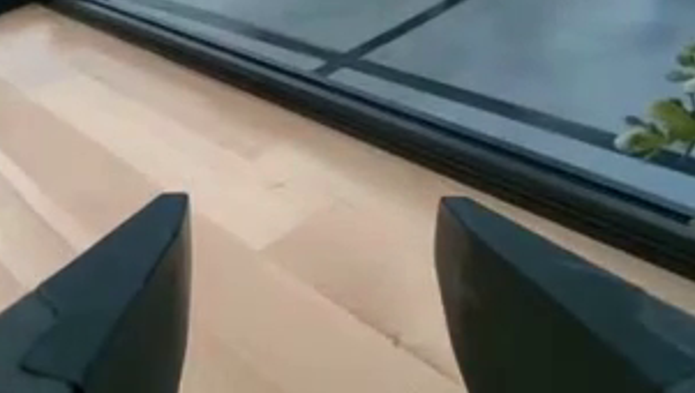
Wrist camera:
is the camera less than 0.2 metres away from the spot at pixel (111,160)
no
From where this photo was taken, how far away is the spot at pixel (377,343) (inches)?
12.0 inches
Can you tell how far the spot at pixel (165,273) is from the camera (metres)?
0.086 metres
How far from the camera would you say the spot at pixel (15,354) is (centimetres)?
6.3 centimetres
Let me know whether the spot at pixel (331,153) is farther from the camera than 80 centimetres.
no
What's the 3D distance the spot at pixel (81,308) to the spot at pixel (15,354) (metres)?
0.010 metres
